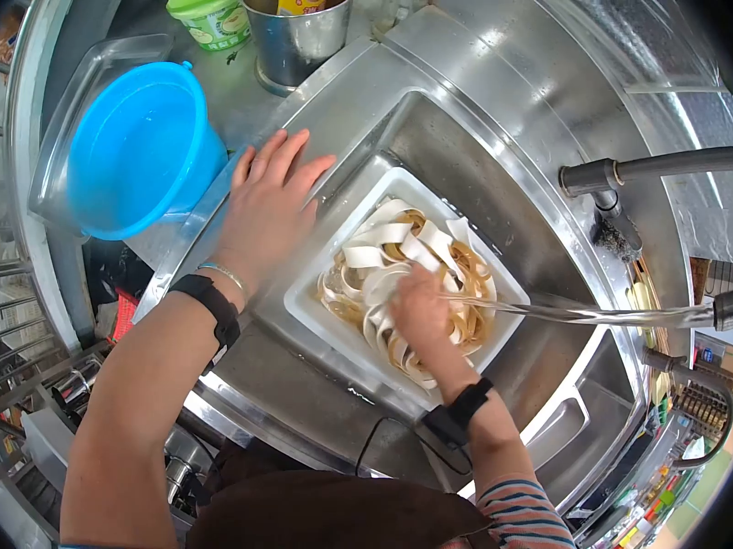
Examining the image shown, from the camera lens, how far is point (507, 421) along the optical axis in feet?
1.057

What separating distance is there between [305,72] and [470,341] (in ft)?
1.904

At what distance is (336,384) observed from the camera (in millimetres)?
567

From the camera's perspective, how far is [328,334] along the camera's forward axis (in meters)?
0.495

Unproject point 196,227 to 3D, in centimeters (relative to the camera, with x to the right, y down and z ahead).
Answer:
(-19.9, -5.6, 28.5)

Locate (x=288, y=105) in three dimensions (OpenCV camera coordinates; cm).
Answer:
(-8.9, -20.1, 28.1)

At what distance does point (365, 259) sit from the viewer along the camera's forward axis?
19.76 inches

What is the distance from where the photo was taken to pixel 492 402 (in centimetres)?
33.3

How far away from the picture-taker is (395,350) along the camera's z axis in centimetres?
53.8

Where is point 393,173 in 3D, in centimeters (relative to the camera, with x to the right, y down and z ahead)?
(4.9, -17.6, 47.0)

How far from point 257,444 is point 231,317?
210 mm

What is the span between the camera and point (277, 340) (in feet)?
1.791

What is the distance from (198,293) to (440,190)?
1.728 ft

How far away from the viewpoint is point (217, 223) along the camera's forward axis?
28.8 centimetres

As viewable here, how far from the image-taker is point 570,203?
32.9cm
